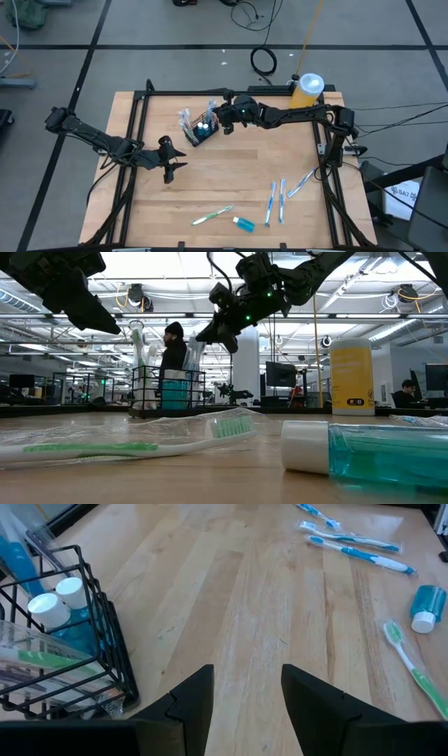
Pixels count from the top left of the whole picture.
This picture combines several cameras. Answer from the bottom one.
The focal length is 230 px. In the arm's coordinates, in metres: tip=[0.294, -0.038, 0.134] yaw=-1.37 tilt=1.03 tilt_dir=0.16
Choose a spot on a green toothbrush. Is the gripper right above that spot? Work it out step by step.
Green toothbrush: pixel (412, 668)
Where the gripper would land: (226, 742)
Offset right in the picture ≈ 0.224 m
Offset up in the picture ≈ 0.083 m
Picture right, in the arm's axes = (cos(yaw), sin(yaw)) = (cos(-1.37), sin(-1.37)) = (0.199, -0.980)
Picture up, in the arm's axes = (-sin(yaw), cos(yaw)) = (0.980, 0.199)
Move = offset right × picture right + offset up × picture up = 0.224 × (0.199, -0.980) + 0.083 × (0.980, 0.199) = (0.126, -0.203) m
Goal = tip + move = (0.294, -0.038) + (0.126, -0.203) = (0.420, -0.241) m
Distance to move = √(0.126² + (-0.203)²) = 0.239 m
Lined up (within 0.02 m)? 0.239 ≥ 0.02, so no
